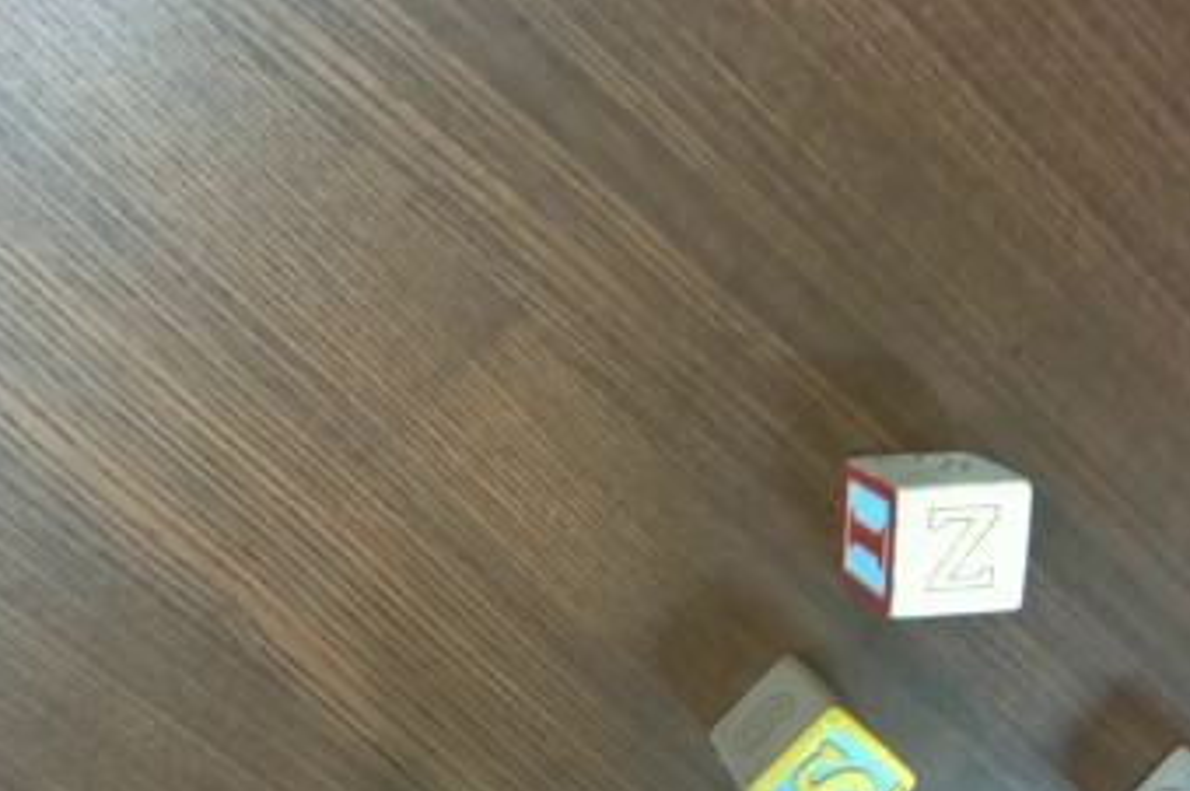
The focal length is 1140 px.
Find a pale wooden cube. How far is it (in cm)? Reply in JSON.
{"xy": [936, 526], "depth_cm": 24.3}
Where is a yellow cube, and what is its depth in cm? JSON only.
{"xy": [820, 778], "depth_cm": 25.4}
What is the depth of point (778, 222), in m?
0.255
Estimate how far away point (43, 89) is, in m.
0.235
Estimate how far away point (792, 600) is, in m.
0.277
